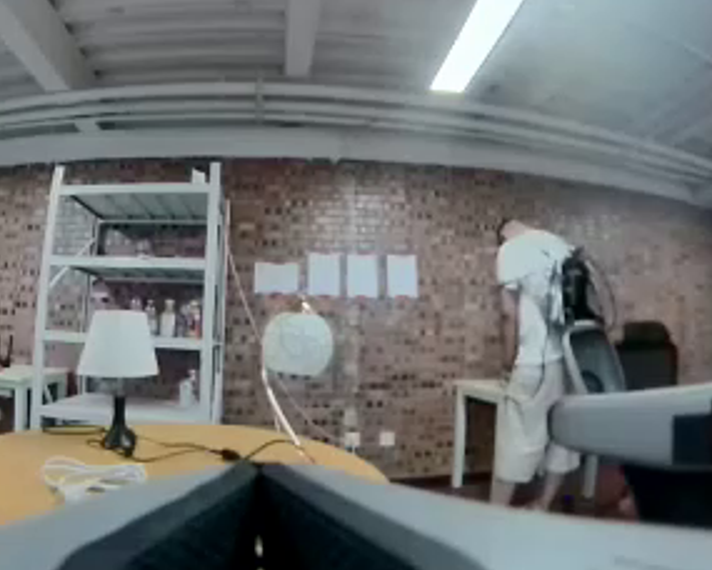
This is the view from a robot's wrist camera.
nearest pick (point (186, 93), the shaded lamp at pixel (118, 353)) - the shaded lamp at pixel (118, 353)
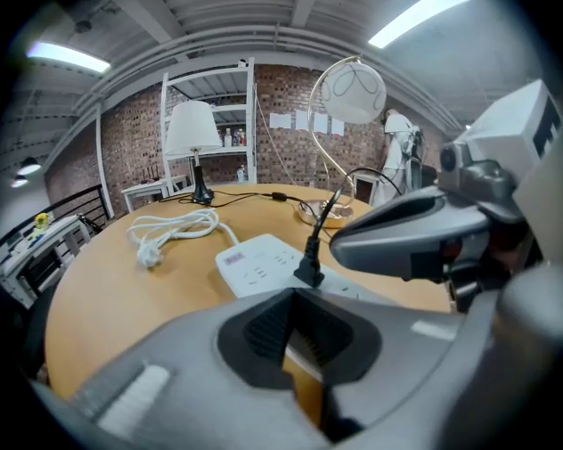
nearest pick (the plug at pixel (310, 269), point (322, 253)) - the plug at pixel (310, 269)
